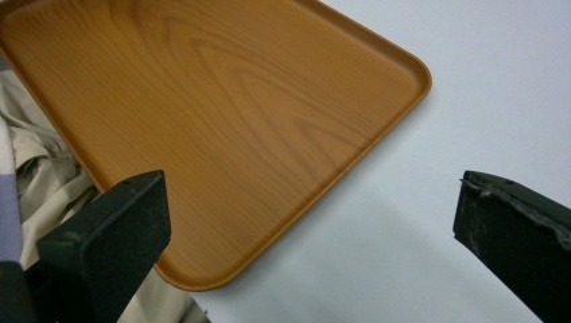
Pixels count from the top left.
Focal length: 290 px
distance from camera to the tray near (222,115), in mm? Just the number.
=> 239
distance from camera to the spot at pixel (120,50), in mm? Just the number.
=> 279
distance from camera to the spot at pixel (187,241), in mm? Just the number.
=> 189
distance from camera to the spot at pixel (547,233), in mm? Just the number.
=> 61
